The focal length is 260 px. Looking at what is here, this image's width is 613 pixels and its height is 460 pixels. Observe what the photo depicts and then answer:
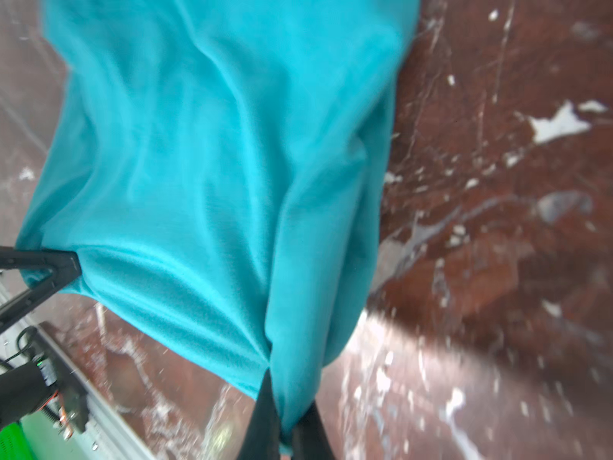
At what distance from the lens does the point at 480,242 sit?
100 millimetres

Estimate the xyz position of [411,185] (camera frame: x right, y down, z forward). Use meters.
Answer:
(0.041, -0.016, 0.106)

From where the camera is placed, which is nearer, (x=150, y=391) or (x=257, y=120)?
(x=257, y=120)

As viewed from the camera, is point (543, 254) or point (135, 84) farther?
point (135, 84)

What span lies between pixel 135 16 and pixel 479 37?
0.555 ft

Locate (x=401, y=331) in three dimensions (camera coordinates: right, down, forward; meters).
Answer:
(0.041, 0.042, 0.117)

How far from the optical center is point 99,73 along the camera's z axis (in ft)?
0.497

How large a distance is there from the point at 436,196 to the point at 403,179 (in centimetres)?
1.3

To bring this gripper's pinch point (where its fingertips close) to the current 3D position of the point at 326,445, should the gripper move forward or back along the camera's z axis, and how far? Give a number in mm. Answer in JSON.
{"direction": "back", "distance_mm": 32}

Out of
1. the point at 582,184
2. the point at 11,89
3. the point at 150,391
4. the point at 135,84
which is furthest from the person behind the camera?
the point at 11,89

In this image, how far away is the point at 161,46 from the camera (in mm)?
132

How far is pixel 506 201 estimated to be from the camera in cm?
9.5

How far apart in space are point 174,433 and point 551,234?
295mm

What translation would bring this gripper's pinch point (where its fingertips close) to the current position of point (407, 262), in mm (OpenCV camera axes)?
(51, -38, 18)

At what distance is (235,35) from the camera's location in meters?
0.111

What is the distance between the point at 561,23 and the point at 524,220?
0.054 metres

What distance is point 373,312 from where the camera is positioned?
0.399 feet

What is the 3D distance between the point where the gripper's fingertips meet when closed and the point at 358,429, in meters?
0.070

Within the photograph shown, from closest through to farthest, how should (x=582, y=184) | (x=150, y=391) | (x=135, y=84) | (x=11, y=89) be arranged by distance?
1. (x=582, y=184)
2. (x=135, y=84)
3. (x=150, y=391)
4. (x=11, y=89)

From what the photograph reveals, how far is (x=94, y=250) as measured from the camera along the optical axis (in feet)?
0.489

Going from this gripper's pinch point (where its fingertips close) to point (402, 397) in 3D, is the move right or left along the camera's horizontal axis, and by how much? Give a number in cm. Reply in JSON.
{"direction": "right", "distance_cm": 5.3}

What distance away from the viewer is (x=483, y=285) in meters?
0.101

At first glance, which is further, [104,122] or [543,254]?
[104,122]

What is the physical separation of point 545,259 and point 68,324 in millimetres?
464

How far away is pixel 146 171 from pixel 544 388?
0.651 ft

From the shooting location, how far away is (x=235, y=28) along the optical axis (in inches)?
4.36

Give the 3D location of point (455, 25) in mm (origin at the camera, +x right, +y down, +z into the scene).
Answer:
(50, -65, 93)
